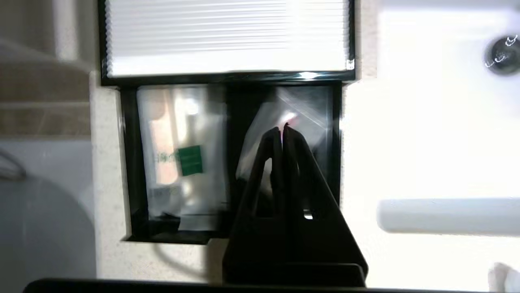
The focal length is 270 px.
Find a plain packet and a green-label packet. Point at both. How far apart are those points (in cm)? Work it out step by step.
Plain packet: at (308, 110), depth ≈ 24.8 cm
Green-label packet: at (182, 158), depth ≈ 26.4 cm
Difference across the image ≈ 13.2 cm
Depth difference = 26.4 − 24.8 = 1.6 cm
Total distance = √(difference across the image² + depth difference²) = √(13.2² + 1.6²) = 13.3 cm
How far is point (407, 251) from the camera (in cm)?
27.6
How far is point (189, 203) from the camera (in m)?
0.273
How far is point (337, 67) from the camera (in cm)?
19.3
